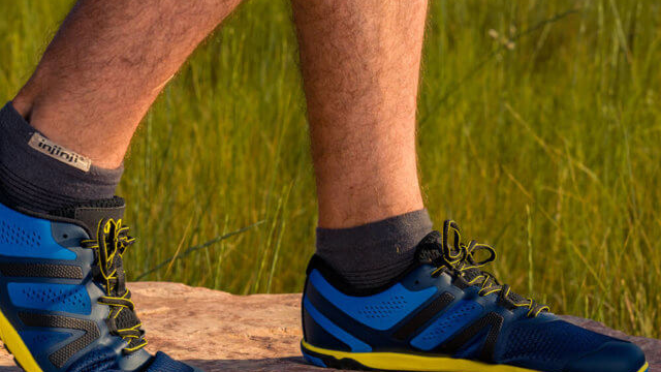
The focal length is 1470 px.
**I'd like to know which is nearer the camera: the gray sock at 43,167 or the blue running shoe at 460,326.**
The gray sock.

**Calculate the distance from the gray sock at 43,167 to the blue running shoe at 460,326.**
About 0.39m.

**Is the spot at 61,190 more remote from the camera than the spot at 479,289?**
Nope.

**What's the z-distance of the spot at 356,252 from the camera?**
About 1.24m.

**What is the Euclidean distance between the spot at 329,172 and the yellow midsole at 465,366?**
About 0.20m.

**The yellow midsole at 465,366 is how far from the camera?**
About 1.24m.

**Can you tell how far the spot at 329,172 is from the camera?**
About 1.22m.

